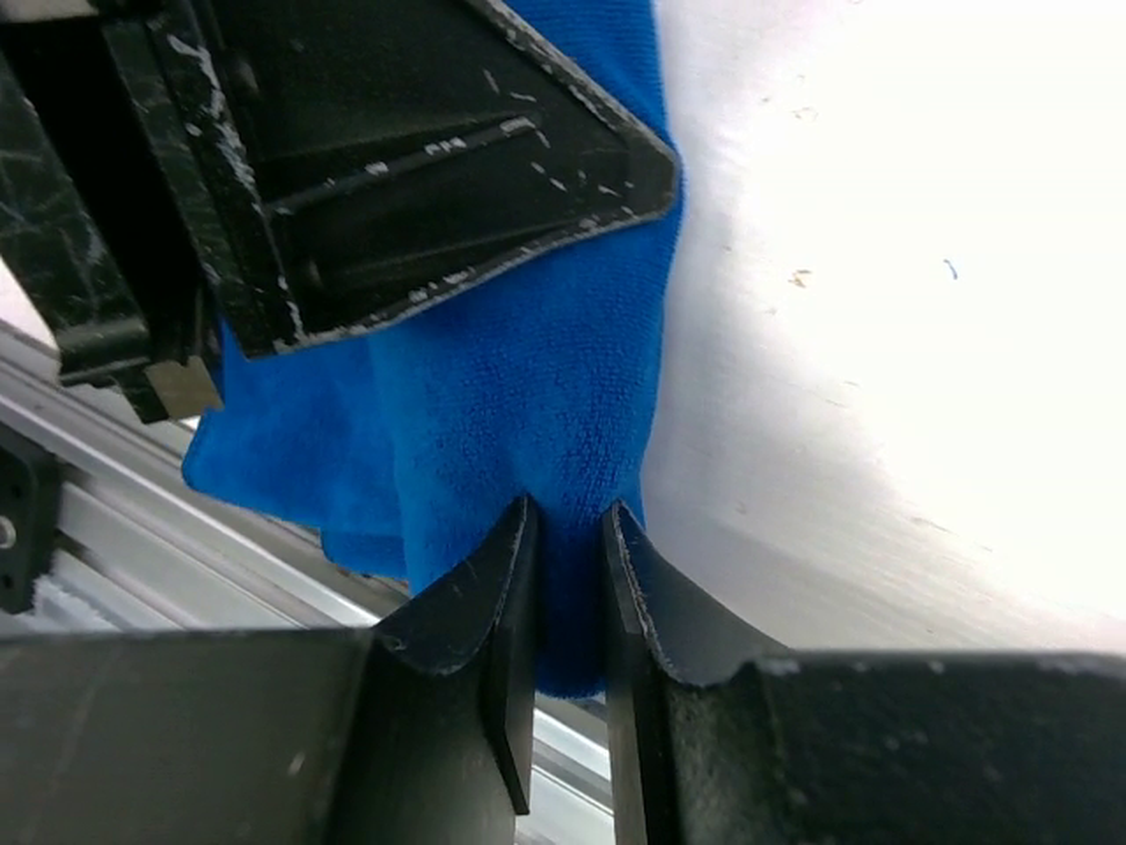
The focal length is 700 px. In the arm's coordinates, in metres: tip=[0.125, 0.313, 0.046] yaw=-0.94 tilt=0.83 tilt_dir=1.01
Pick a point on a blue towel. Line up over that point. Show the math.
Blue towel: at (365, 470)
Where the gripper would land: (624, 485)
Offset right in the image ~ -0.067 m
Offset up in the image ~ 0.003 m
Image right, in the arm's axes = (cos(yaw), sin(yaw)) = (cos(-0.94), sin(-0.94)) = (0.590, -0.808)
Image up, in the arm's axes = (-sin(yaw), cos(yaw)) = (0.808, 0.590)
Move = offset right * image right + offset up * image up = -0.067 * (0.590, -0.808) + 0.003 * (0.808, 0.590) = (-0.037, 0.056) m
Goal = tip + move = (0.125, 0.313) + (-0.037, 0.056) = (0.088, 0.369) m
Distance to move = sqrt((-0.037)**2 + 0.056**2) = 0.067 m
Lined up before the move (within 0.02 m)? 0.067 >= 0.02, so no
